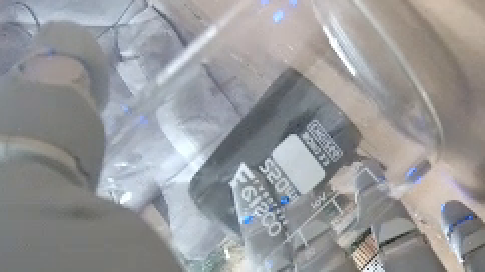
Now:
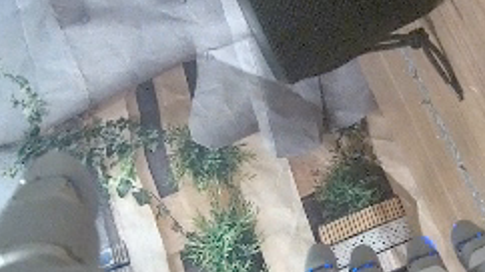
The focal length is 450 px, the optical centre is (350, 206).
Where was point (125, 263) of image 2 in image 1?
out of view
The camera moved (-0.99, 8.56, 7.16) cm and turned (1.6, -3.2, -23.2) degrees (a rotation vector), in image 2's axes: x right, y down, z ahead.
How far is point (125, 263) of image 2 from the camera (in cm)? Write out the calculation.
Match in image 1: out of view, so can't triangulate
Depth: about 62.8 cm
